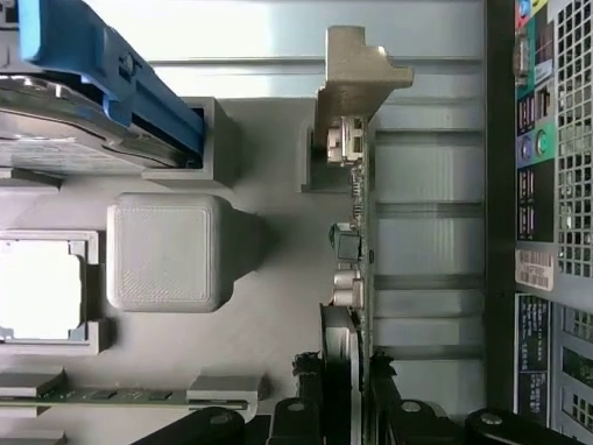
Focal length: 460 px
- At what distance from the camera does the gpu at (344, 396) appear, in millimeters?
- Approximately 135mm.
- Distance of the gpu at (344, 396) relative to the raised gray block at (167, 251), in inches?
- Roughly 2.7in in a straight line.
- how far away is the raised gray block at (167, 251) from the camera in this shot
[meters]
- 0.109m or so.
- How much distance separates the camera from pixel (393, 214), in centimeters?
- It's roughly 25.2cm from the lens.
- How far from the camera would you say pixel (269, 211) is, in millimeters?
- Around 251mm.
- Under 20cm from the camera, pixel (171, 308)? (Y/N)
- Y
